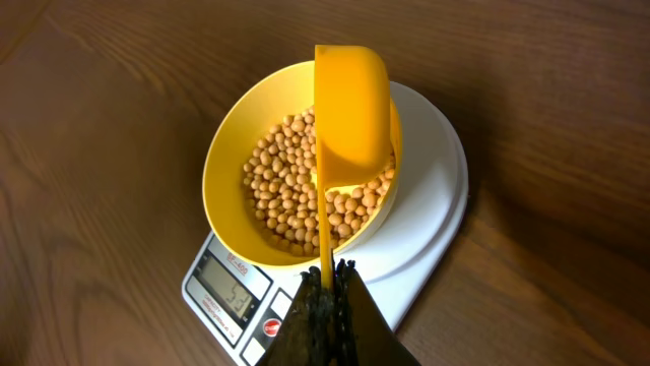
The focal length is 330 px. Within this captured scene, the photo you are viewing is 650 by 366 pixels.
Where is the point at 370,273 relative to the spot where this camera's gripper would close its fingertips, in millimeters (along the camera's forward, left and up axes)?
(93, -28, -18)

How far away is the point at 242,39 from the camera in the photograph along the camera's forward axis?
0.362 metres

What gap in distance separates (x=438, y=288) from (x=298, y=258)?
0.091m

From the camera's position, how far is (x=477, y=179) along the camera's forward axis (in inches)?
8.42

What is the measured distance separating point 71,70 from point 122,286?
15.33 inches

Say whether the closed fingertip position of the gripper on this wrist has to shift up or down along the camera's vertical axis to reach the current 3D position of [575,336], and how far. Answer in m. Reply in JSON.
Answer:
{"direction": "down", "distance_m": 0.045}

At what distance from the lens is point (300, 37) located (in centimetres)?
32.7

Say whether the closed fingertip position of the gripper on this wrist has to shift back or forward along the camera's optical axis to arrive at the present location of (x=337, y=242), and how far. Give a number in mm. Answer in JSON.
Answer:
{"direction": "forward", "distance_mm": 89}

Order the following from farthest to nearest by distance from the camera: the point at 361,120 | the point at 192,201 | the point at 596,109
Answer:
1. the point at 192,201
2. the point at 596,109
3. the point at 361,120

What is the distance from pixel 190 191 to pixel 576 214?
0.983 feet

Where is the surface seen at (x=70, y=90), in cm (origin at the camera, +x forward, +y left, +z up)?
(48.4, 37.3, 13.4)

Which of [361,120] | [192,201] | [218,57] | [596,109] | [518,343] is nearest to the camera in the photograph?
[361,120]

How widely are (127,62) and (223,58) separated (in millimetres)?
179

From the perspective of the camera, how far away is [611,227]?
17.8 centimetres

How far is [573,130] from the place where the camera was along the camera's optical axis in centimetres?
20.1

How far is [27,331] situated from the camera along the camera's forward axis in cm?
34.0

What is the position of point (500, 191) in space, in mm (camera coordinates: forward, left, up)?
(206, -112, -7)

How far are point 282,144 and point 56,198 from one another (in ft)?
1.168

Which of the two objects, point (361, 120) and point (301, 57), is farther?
point (301, 57)

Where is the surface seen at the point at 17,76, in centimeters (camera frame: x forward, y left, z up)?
(58.2, 54.1, 18.6)

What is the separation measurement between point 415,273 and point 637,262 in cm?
11.1

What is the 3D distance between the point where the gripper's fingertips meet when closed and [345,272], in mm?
15

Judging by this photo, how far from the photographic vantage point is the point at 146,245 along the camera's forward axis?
314 mm

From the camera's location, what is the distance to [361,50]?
13.3 cm

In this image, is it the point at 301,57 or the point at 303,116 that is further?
the point at 301,57

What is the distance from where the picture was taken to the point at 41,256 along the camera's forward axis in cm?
37.4

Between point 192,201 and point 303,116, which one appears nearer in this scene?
point 303,116
